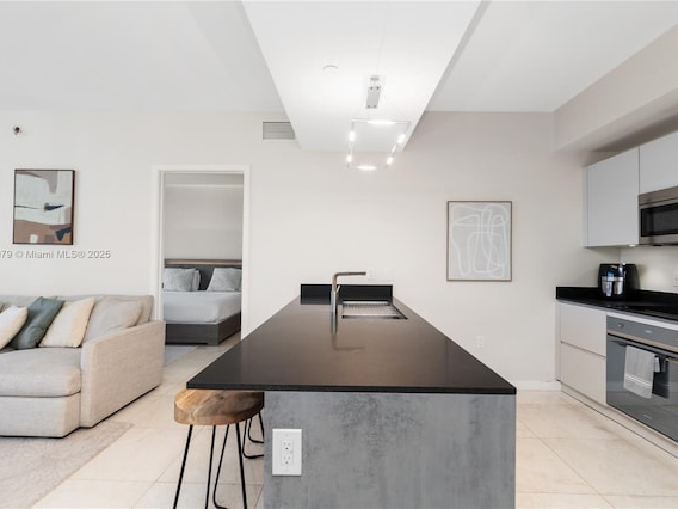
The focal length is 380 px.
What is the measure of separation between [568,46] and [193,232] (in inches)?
256

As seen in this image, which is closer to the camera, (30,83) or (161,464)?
(161,464)

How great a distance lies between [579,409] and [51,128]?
5.66 meters

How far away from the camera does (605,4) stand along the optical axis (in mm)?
2135

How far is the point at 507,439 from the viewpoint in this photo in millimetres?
1131

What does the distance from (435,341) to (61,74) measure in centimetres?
358

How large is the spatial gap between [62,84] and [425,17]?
3.21 metres

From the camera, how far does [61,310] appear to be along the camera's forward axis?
3358 mm

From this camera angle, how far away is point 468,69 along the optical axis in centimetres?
291

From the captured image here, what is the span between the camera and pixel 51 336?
319cm

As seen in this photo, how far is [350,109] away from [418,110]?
479 millimetres

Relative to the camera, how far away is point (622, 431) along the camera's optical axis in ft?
9.27

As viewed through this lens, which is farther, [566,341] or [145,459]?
[566,341]

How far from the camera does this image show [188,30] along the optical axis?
2.48 metres

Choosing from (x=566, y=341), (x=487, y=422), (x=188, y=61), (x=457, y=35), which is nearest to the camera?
(x=487, y=422)

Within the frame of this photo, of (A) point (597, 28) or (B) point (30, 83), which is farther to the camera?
(B) point (30, 83)

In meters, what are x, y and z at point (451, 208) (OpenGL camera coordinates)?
(1.11, 0.45, -3.74)

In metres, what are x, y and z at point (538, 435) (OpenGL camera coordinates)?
(1.46, -1.32, -2.76)

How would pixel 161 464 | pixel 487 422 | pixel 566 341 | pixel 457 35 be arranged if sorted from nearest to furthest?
pixel 487 422
pixel 457 35
pixel 161 464
pixel 566 341

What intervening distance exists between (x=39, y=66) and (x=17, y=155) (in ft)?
4.43

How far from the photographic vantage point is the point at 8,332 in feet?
10.2

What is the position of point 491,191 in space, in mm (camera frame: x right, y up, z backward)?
(1511, 621, -3759)

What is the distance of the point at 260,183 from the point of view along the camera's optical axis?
3.78m
